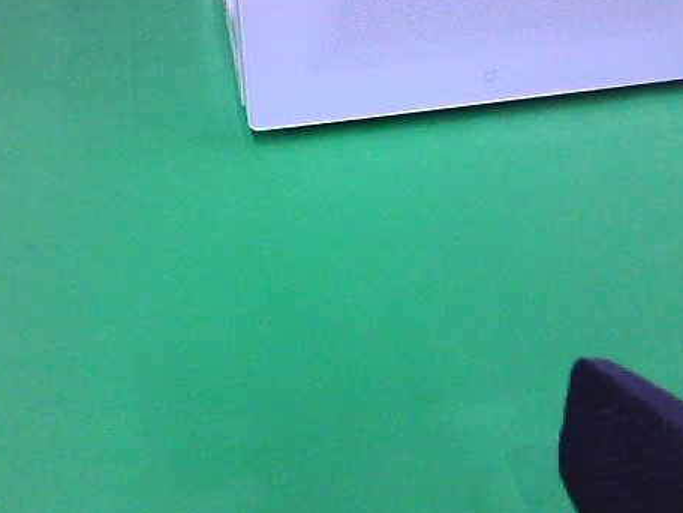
How far is it from the fingertips to the green cloth at pixel (238, 350)? I need it in inches. A rough figure will do. -> 12 inches
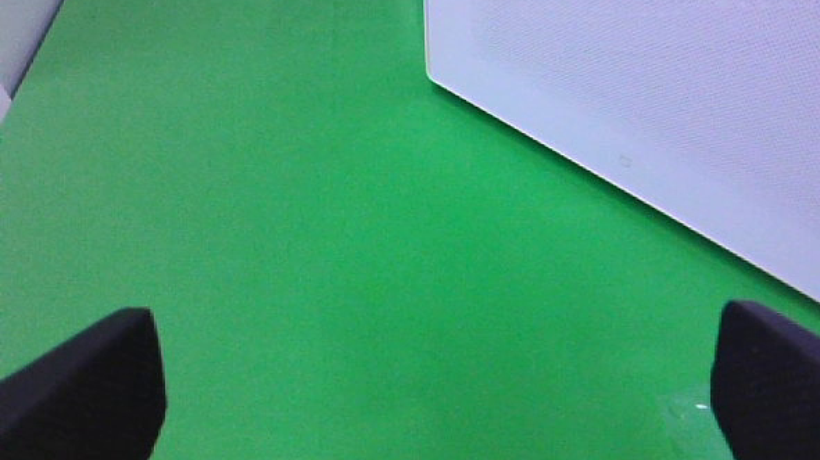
How far is it from the fingertips to the green cloth at pixel (430, 331)? I need it in inches. A rough figure will do. -> 11 inches
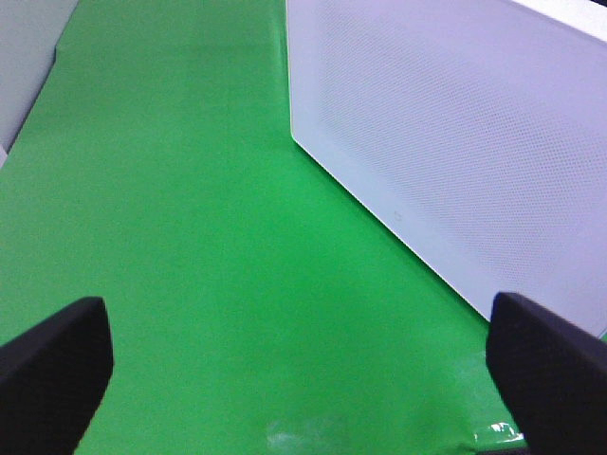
How far is it from the fingertips to the green cloth at pixel (279, 327)? I need it in inches. A rough figure will do. -> 11 inches
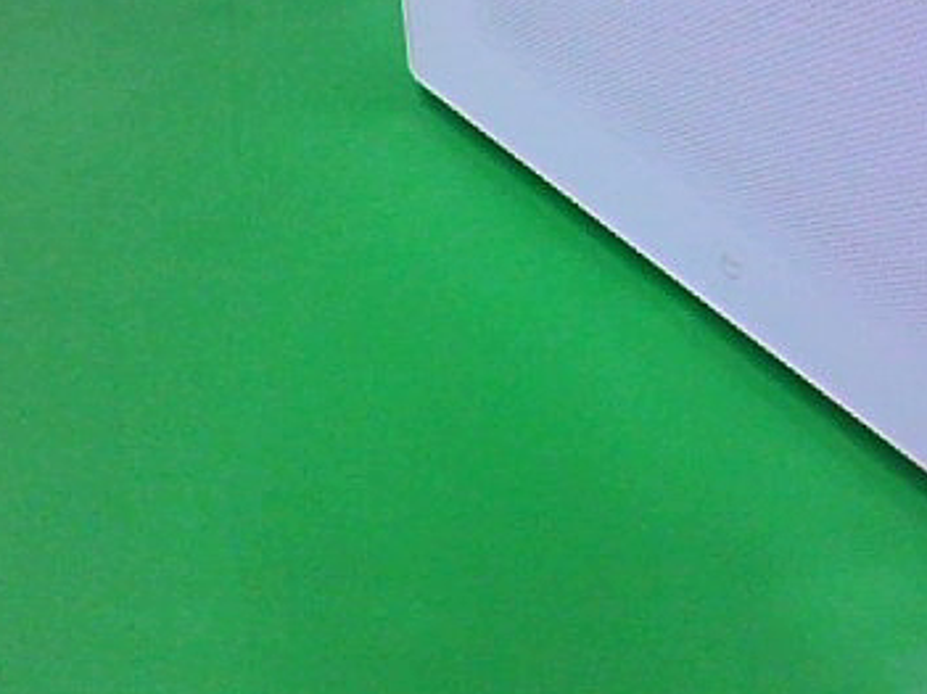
How far is it from the fingertips to the green cloth at pixel (415, 592)? I need it in inches. A rough figure will do. -> 11 inches
